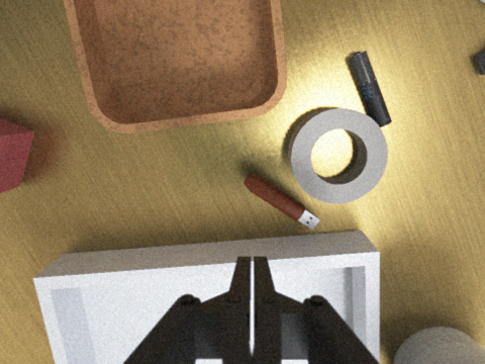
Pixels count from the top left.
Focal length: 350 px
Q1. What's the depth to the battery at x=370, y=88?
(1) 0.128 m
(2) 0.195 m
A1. 2

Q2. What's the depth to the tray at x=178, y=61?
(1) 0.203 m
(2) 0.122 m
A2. 1

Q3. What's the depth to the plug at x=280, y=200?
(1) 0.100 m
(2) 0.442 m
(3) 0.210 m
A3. 3

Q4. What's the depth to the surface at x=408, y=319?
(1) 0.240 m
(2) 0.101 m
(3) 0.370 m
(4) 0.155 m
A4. 1

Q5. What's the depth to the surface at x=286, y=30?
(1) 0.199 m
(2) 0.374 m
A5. 1

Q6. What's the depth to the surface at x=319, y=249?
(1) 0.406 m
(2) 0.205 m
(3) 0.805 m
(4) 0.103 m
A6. 2

